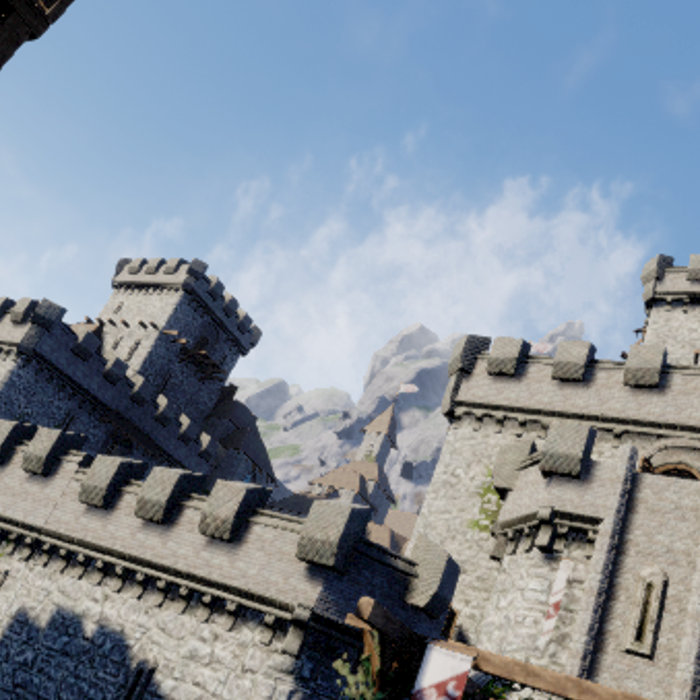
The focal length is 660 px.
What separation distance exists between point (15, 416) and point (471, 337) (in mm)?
31516

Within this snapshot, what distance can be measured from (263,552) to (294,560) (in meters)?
1.17

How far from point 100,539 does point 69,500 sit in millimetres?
2774

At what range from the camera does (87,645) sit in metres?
21.1

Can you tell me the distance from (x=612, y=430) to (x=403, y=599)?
12300mm

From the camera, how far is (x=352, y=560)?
745 inches

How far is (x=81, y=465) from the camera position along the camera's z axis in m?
26.0

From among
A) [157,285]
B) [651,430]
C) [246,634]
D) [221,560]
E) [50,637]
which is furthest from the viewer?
[157,285]

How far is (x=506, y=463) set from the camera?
81.5 feet

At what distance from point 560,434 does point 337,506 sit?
27.5ft

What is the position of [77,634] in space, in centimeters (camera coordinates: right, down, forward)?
(-908, 962, 2150)

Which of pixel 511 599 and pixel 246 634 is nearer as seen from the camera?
pixel 246 634

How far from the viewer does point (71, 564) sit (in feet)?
77.4

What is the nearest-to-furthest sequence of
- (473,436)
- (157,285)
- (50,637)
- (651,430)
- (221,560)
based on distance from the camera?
(221,560)
(50,637)
(651,430)
(473,436)
(157,285)

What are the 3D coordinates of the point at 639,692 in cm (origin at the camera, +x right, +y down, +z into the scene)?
(822, 973, 1697)

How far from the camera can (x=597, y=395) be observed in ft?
88.5

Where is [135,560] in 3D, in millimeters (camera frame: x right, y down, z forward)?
(-7169, 7185, 21860)

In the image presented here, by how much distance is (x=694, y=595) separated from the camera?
17.6 meters

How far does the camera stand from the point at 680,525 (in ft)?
63.7

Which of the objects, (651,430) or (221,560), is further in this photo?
(651,430)

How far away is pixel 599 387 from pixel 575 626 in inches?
457

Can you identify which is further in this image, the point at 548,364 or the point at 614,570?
the point at 548,364

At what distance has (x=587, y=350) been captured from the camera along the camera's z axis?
28.0 metres
